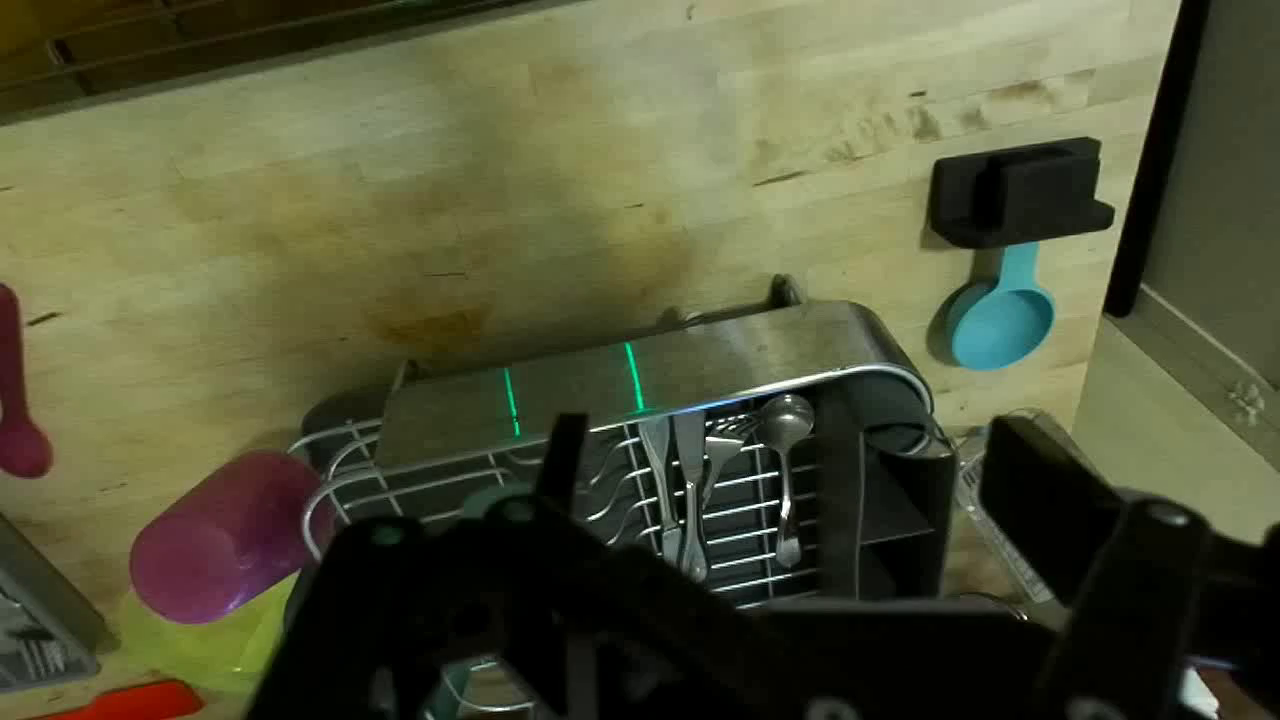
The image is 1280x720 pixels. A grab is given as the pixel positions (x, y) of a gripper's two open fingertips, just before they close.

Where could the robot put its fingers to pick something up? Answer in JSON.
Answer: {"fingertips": [[1001, 251], [1003, 126]]}

